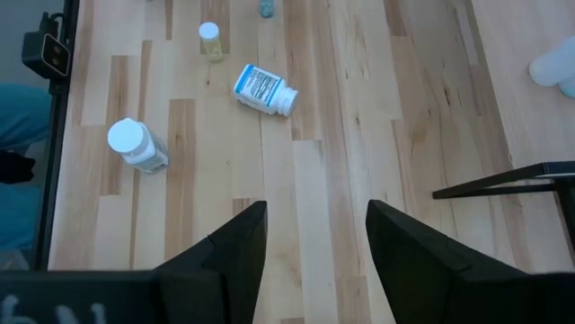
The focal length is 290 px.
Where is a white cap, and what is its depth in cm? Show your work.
Location: (127, 135)
Endpoints: (108, 143), (142, 130)
Span in pixels = sqrt((142 - 108)**2 + (143 - 130)**2) = 36 px
Actual span ~ 4.0 cm
Distance = focal length * actual span / span in pixels = 290 * 4.0 / 36 = 32.2 cm
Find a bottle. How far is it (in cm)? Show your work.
Location: (262, 91)
Endpoints: (238, 79), (294, 104)
Span in pixels = sqrt((294 - 238)**2 + (104 - 79)**2) = 61 px
Actual span ~ 8.5 cm
Distance = focal length * actual span / span in pixels = 290 * 8.5 / 61 = 40.4 cm
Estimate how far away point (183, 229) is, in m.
0.39
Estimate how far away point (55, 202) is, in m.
0.38
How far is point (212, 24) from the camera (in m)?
0.40
